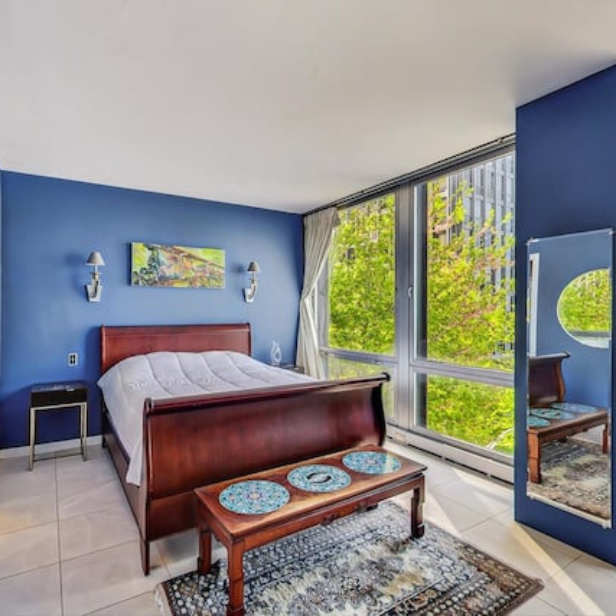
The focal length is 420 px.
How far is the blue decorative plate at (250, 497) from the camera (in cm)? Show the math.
Opposite edges: (218, 500), (290, 495)
Physical size ≈ 34.8 cm
Size in pixels = √((290 − 218)² + (500 − 495)²) = 72 px
Distance from the camera = focal length × physical size ÷ size in pixels = 420 × 34.8 ÷ 72 = 203.0 cm
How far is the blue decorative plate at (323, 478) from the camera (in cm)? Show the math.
Opposite edges: (287, 478), (351, 478)
Physical size ≈ 34.0 cm
Size in pixels = 351 − 287 = 64 px
Distance from the camera = focal length × physical size ÷ size in pixels = 420 × 34.0 ÷ 64 = 223.1 cm
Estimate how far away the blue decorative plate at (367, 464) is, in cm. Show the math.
Opposite edges: (341, 463), (400, 463)
Physical size ≈ 34.0 cm
Size in pixels = 400 − 341 = 59 px
Distance from the camera = focal length × physical size ÷ size in pixels = 420 × 34.0 ÷ 59 = 242.0 cm
